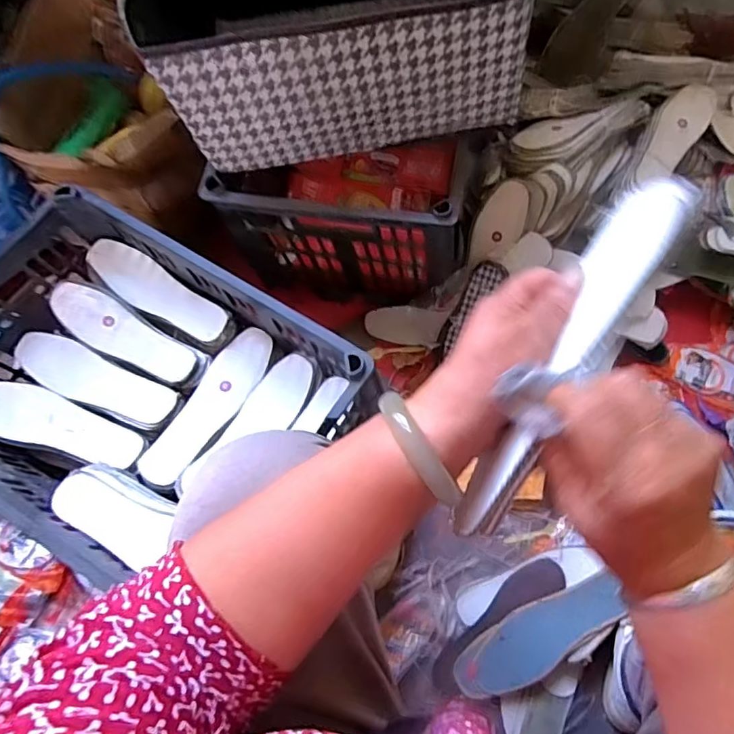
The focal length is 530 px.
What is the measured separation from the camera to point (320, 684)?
14.87 inches

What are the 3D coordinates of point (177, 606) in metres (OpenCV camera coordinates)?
(-0.093, 0.123, 0.286)

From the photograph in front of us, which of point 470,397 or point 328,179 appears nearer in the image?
point 470,397

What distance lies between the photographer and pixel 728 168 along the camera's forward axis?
0.80 meters

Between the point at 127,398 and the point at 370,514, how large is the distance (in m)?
0.63

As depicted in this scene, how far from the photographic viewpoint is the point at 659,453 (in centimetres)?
20.8

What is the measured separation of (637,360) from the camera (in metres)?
0.82

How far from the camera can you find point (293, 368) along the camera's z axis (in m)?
0.73

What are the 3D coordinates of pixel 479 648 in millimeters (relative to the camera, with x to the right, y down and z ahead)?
(161, 394, 700)

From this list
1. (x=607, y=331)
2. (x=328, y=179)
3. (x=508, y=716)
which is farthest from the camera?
(x=328, y=179)

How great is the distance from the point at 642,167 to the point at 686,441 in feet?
2.22

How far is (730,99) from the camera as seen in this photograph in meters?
0.81

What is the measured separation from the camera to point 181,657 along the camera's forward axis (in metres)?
0.28

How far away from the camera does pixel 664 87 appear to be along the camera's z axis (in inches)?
30.80

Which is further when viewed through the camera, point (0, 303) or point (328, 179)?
point (328, 179)

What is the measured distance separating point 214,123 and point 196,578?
1.787 ft

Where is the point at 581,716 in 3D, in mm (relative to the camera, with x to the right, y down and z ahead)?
(295, 480, 662)

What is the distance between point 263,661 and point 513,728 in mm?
568

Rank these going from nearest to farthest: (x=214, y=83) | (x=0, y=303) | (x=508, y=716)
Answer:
(x=214, y=83)
(x=508, y=716)
(x=0, y=303)

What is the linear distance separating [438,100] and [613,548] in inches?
23.06

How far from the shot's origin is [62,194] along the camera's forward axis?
75.5cm

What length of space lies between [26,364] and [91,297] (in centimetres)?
12.4

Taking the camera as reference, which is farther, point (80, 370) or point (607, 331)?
point (80, 370)
